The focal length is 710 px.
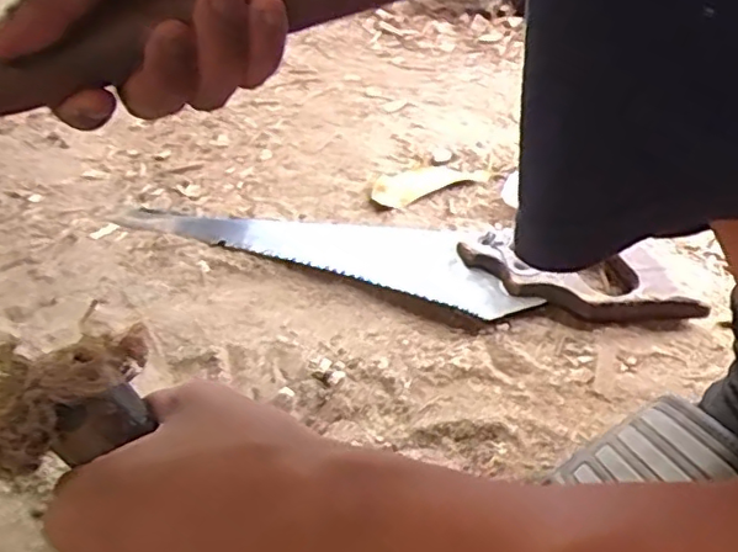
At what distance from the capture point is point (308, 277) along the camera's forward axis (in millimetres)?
563

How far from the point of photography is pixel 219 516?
0.194 m

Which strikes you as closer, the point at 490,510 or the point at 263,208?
the point at 490,510

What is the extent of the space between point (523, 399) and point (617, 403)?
58mm

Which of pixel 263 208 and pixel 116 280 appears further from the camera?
pixel 263 208

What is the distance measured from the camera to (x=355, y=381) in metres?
0.474

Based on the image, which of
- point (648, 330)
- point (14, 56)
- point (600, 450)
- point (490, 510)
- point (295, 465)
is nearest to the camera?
point (490, 510)

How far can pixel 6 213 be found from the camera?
0.641 meters

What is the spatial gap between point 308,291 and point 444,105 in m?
0.324

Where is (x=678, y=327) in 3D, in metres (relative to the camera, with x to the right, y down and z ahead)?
(0.212, 0.035, 0.487)

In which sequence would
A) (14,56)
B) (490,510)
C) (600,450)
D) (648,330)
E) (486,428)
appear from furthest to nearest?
(648,330), (486,428), (600,450), (14,56), (490,510)

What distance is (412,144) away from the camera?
71.0 cm

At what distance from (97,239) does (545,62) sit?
0.478 metres

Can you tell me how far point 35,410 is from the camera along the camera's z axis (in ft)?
0.692

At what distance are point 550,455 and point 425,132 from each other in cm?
40.6

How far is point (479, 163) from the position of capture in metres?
0.669

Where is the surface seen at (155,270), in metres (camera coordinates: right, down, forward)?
(-0.173, -0.004, 0.579)

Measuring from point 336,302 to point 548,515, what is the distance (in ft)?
1.249

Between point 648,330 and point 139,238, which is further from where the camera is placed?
point 139,238

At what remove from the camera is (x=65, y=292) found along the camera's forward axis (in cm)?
55.7

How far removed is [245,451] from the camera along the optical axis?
0.683ft

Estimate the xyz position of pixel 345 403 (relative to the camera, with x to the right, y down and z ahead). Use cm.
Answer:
(-1.5, 8.2, 45.8)

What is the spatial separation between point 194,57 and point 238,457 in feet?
0.448
